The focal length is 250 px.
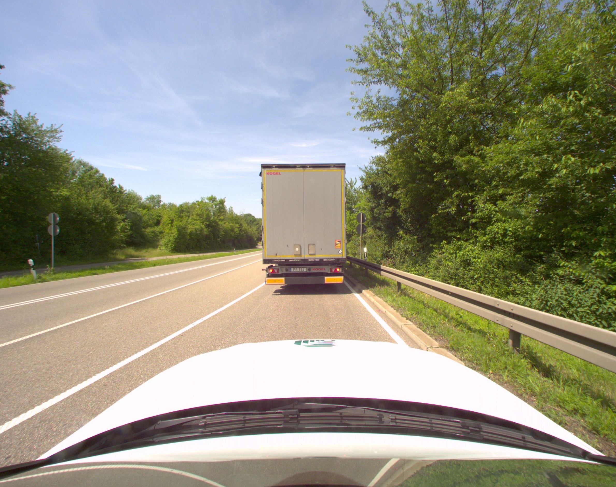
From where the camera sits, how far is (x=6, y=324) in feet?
16.7

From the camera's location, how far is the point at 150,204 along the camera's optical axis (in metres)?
73.8

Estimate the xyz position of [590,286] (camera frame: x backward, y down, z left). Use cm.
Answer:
(-420, 73, -480)

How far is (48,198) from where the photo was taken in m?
19.0

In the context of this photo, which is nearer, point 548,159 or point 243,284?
point 548,159

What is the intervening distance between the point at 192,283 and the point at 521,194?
1096cm

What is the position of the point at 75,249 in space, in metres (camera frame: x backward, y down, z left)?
(-22.92, 0.55, 20.92)

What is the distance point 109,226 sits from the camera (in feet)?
87.2

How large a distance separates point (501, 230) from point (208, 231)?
5561cm

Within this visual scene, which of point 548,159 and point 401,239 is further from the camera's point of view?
point 401,239

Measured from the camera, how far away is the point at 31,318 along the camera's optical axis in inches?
216

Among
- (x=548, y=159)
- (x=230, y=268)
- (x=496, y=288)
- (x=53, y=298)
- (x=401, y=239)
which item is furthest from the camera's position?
(x=230, y=268)

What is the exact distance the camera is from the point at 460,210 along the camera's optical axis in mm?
9287

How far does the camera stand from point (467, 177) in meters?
5.40

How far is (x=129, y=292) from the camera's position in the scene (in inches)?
336

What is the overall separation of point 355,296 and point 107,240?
30.3m

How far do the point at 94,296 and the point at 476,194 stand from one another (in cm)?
1255

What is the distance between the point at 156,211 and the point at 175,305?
7293cm

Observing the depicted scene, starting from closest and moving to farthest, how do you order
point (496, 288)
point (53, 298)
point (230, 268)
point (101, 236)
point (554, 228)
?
point (554, 228) → point (496, 288) → point (53, 298) → point (230, 268) → point (101, 236)

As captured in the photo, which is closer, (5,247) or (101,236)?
(5,247)

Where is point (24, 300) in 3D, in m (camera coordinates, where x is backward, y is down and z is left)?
(-7.47, 1.65, 8.29)

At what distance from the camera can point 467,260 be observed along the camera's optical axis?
7.40 m

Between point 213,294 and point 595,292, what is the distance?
28.5ft
